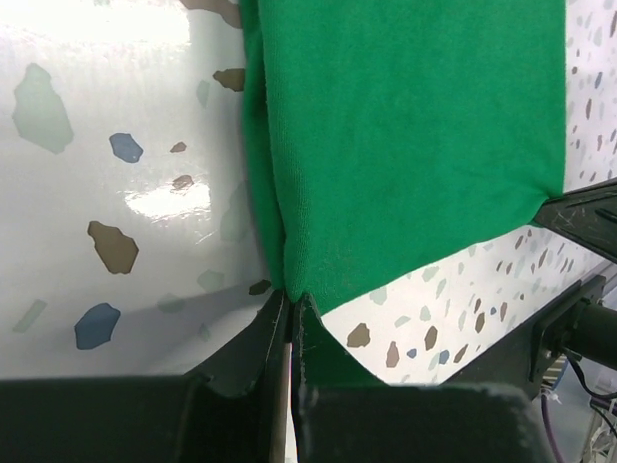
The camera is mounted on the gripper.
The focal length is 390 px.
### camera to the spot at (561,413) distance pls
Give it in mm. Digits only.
573

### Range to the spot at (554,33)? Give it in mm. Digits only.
227

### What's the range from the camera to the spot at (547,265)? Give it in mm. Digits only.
378

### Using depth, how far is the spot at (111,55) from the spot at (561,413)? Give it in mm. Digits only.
715

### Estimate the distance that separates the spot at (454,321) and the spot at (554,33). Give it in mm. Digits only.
194

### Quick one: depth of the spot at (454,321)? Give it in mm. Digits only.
280

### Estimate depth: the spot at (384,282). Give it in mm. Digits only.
183

